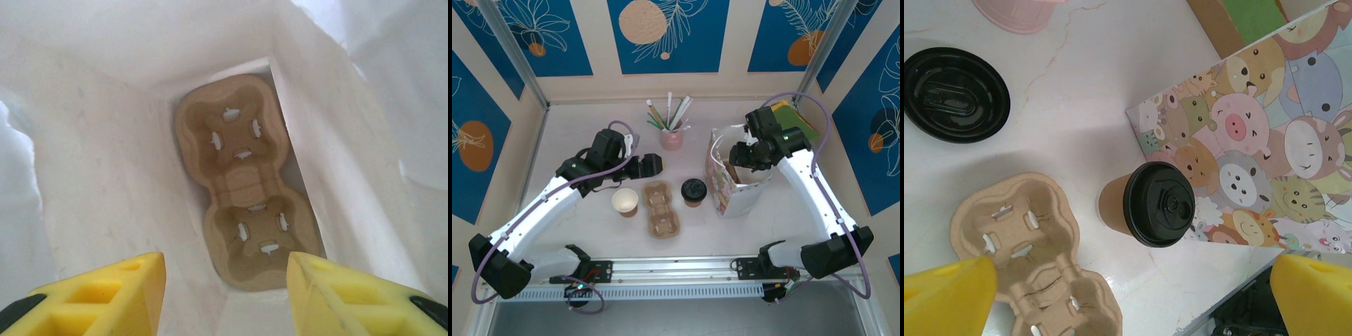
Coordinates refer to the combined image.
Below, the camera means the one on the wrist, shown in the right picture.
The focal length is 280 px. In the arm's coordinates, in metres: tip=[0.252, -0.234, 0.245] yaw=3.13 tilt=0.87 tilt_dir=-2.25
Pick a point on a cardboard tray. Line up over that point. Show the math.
Cardboard tray: at (1031, 259)
Where the gripper would land: (999, 240)
Gap right in the picture ~ 0.028 m
Gap up in the picture ~ -0.020 m
Picture right, in the arm's axes = (cos(yaw), sin(yaw)) = (cos(3.13), sin(3.13)) = (-1.000, 0.012)
Picture up, in the arm's axes = (-sin(yaw), cos(yaw)) = (-0.012, -1.000)
Move = gap right * picture right + gap up * picture up = 0.028 * (-1.000, 0.012) + (-0.020) * (-0.012, -1.000) = (-0.028, 0.020) m
Target = tip + move = (0.252, -0.234) + (-0.028, 0.020) = (0.224, -0.214) m
Length of the move = sqrt((-0.028)**2 + 0.020**2) = 0.034 m
Lined up to begin with (within 0.02 m)? 0.034 >= 0.02, so no
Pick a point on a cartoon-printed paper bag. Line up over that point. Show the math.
Cartoon-printed paper bag: at (1261, 155)
Where the gripper would land: (999, 240)
Gap right in the picture ~ 0.189 m
Gap up in the picture ~ 0.077 m
Picture right, in the arm's axes = (cos(yaw), sin(yaw)) = (cos(3.13), sin(3.13)) = (-1.000, 0.012)
Picture up, in the arm's axes = (-sin(yaw), cos(yaw)) = (-0.012, -1.000)
Move = gap right * picture right + gap up * picture up = 0.189 * (-1.000, 0.012) + 0.077 * (-0.012, -1.000) = (-0.190, -0.075) m
Target = tip + move = (0.252, -0.234) + (-0.190, -0.075) = (0.062, -0.309) m
Length of the move = sqrt((-0.190)**2 + (-0.075)**2) = 0.204 m
Lined up to begin with (within 0.02 m)? 0.204 >= 0.02, so no
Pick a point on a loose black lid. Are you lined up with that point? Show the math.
Loose black lid: at (955, 94)
Where the gripper would land: (999, 240)
Gap right in the picture ~ -0.052 m
Gap up in the picture ~ 0.138 m
Picture right, in the arm's axes = (cos(yaw), sin(yaw)) = (cos(3.13), sin(3.13)) = (-1.000, 0.012)
Picture up, in the arm's axes = (-sin(yaw), cos(yaw)) = (-0.012, -1.000)
Move = gap right * picture right + gap up * picture up = -0.052 * (-1.000, 0.012) + 0.138 * (-0.012, -1.000) = (0.050, -0.139) m
Target = tip + move = (0.252, -0.234) + (0.050, -0.139) = (0.302, -0.373) m
Length of the move = sqrt(0.050**2 + (-0.139)**2) = 0.148 m
Lined up (within 0.02 m)? 0.148 >= 0.02, so no
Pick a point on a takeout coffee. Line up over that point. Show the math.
Takeout coffee: at (1157, 204)
Where the gripper would land: (999, 240)
Gap right in the picture ~ 0.122 m
Gap up in the picture ~ 0.033 m
Picture right, in the arm's axes = (cos(yaw), sin(yaw)) = (cos(3.13), sin(3.13)) = (-1.000, 0.012)
Picture up, in the arm's axes = (-sin(yaw), cos(yaw)) = (-0.012, -1.000)
Move = gap right * picture right + gap up * picture up = 0.122 * (-1.000, 0.012) + 0.033 * (-0.012, -1.000) = (-0.122, -0.032) m
Target = tip + move = (0.252, -0.234) + (-0.122, -0.032) = (0.130, -0.266) m
Length of the move = sqrt((-0.122)**2 + (-0.032)**2) = 0.126 m
Lined up to begin with (within 0.02 m)? 0.126 >= 0.02, so no
